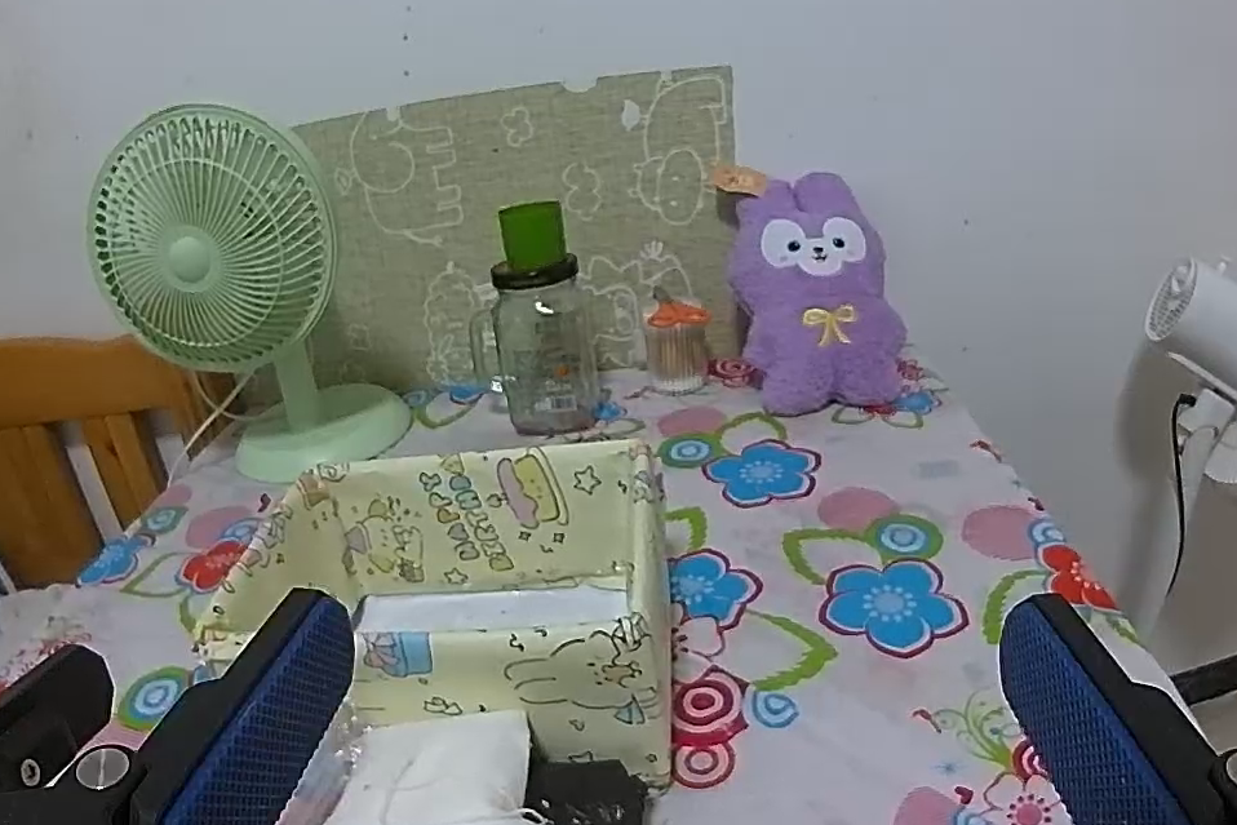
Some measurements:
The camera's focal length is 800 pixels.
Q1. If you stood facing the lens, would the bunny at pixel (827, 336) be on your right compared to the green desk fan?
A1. no

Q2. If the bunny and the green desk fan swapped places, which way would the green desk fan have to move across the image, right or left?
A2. right

